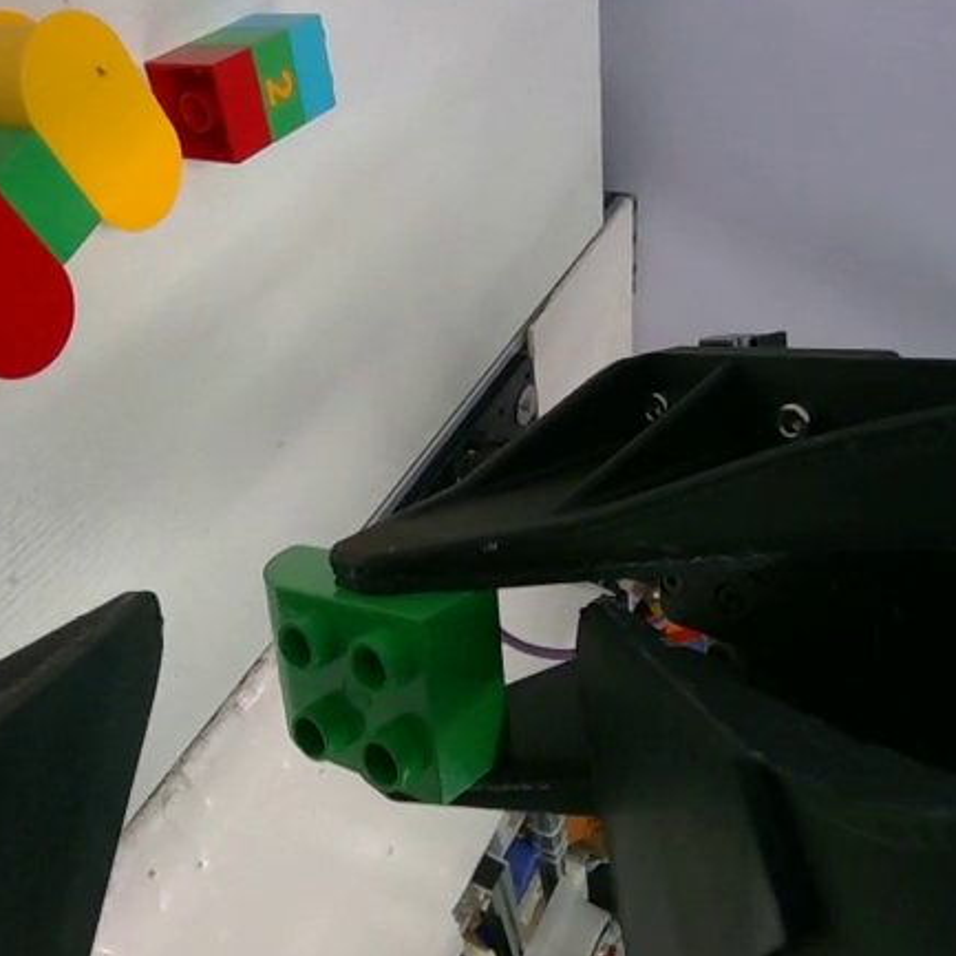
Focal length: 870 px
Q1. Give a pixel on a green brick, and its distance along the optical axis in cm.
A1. (387, 676), 13.1 cm

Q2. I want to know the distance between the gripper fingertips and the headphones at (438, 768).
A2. can't see any headphones

